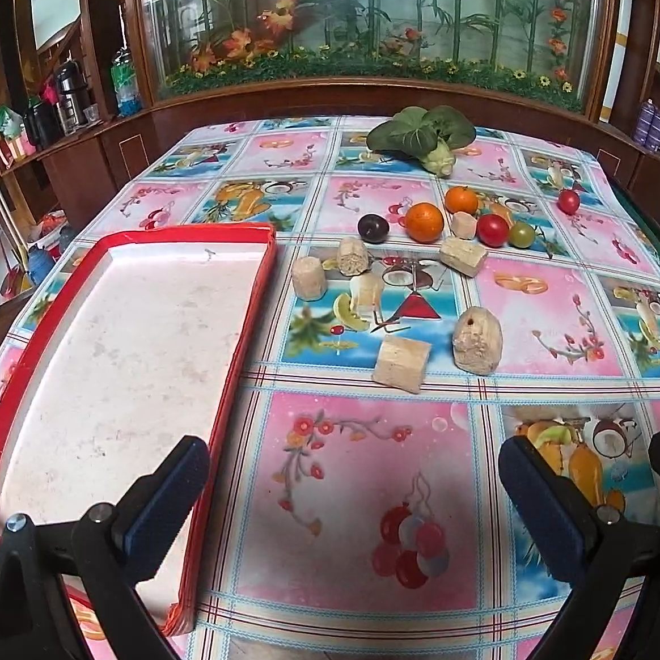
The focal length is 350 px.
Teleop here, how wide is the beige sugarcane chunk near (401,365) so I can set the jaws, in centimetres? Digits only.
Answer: 2.8
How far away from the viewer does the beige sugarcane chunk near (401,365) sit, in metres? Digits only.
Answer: 0.196
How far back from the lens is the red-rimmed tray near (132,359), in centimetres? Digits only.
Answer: 21.7
